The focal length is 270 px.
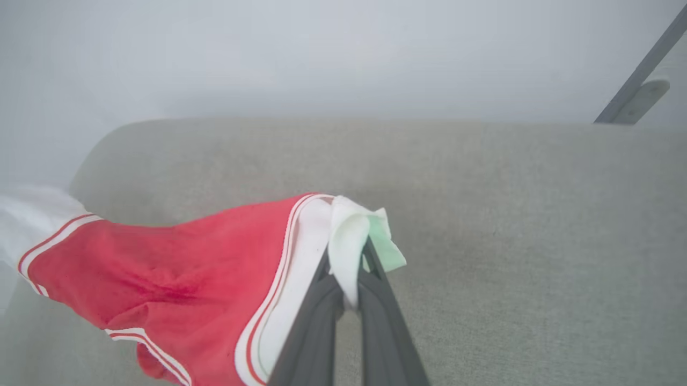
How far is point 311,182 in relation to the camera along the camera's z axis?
1.159ft

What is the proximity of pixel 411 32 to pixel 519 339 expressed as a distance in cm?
40.5

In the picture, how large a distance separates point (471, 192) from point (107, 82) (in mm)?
884

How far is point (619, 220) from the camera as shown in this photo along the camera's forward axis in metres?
0.255

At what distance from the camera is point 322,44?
44.6 centimetres

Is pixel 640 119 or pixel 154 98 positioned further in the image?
pixel 154 98

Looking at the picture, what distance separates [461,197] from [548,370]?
0.170m

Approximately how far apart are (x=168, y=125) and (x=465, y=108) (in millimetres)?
563

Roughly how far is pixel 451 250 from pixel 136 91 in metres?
0.822

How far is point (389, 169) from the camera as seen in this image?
338 mm

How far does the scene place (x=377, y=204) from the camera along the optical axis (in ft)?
1.034

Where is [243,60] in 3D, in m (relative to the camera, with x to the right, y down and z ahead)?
(-0.195, -0.254, 0.515)

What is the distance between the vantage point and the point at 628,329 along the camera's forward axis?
212mm

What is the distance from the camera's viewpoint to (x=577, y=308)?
0.747 feet

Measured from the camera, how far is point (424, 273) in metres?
0.268

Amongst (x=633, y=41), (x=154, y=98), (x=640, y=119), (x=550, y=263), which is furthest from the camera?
(x=154, y=98)

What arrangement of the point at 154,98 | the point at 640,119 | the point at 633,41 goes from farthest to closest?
the point at 154,98 → the point at 640,119 → the point at 633,41

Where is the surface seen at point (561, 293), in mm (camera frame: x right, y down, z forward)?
(198, 93, 236)

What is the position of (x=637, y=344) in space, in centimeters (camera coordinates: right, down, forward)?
(24.5, 12.8, 20.7)

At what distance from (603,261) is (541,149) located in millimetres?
135

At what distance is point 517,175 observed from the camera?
30.0 cm

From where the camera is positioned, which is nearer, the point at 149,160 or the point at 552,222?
the point at 552,222

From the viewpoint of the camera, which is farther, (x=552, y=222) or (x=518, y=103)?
(x=518, y=103)
